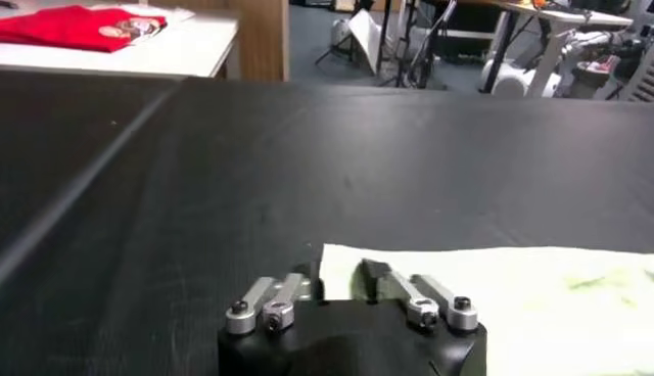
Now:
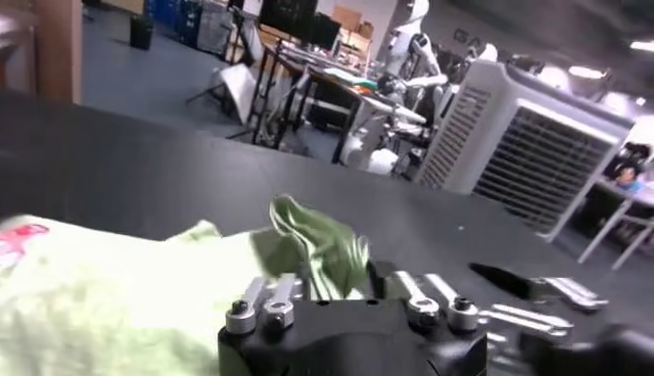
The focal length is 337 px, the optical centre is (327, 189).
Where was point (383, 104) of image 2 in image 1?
[571, 14]
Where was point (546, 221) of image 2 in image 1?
out of view
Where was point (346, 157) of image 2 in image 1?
[494, 88]
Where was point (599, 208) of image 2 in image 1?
out of view
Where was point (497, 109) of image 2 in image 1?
out of view
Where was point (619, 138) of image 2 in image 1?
out of view
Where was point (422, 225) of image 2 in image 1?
out of view
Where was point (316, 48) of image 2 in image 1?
out of view
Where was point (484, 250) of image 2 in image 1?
out of view
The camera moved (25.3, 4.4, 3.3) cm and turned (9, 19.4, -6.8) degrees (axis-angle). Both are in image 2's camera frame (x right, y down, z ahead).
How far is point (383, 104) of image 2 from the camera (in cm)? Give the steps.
Same point in image 1: (571, 14)
Lens distortion: small
Corrected for the turn = (571, 14) rotated by (-9, -19.4, 6.8) degrees = (431, 116)
Disparity in x = 431 - 383 = 48 px
Pixels from centre = 431 - 327 = 104 px
Depth = (focal length * move right - pixels from centre * move ahead) / disparity = (337 * 25.3 - 104 * 3.3) / 48 = (8526.1 - 343.2) / 48 = 8182.9 / 48 = 170.5 cm
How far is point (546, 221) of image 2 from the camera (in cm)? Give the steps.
Same point in image 1: out of view, so can't triangulate
Depth ≈ 139.0 cm
